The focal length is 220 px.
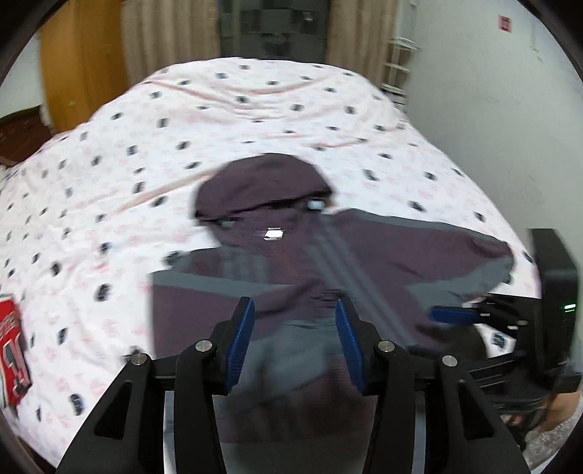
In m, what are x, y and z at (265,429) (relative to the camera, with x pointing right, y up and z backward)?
(-0.024, -0.162, -0.149)

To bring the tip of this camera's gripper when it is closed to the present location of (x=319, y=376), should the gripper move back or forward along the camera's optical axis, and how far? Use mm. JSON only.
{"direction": "forward", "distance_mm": 57}

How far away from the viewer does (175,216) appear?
0.344 m

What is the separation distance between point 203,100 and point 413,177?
0.648 metres

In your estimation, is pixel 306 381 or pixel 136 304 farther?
pixel 136 304

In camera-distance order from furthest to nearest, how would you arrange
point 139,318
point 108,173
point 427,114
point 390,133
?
point 427,114
point 390,133
point 108,173
point 139,318

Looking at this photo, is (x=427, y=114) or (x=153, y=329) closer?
(x=153, y=329)

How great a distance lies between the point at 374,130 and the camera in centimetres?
59.4

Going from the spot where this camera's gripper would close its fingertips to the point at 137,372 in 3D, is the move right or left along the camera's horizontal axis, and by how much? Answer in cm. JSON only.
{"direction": "left", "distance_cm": 5.5}

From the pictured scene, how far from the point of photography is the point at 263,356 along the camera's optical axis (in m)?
0.196

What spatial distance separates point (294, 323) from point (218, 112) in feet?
2.125

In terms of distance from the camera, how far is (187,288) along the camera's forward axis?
0.229 m

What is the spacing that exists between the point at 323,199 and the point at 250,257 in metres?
0.156

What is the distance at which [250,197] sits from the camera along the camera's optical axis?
0.350 metres

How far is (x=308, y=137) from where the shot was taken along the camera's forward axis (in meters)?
0.531

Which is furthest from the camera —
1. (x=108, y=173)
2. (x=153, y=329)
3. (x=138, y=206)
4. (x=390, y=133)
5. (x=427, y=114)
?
(x=427, y=114)

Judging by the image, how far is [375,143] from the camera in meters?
0.544

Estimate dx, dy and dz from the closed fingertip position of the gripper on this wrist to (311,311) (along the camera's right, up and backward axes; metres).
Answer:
(0.021, -0.036, -0.104)

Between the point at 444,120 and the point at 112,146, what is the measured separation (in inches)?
73.65

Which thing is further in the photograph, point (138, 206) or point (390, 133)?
point (390, 133)

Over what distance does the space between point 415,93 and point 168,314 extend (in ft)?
6.888

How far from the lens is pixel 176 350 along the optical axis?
187 mm

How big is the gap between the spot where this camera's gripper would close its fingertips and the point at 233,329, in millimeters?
49

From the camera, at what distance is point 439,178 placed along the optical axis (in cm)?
44.6

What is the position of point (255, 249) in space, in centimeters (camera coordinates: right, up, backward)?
(-4.6, -0.4, -27.8)

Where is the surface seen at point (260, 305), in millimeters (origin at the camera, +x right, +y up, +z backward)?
(-34, -64, -235)

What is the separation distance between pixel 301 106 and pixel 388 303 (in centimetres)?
64.6
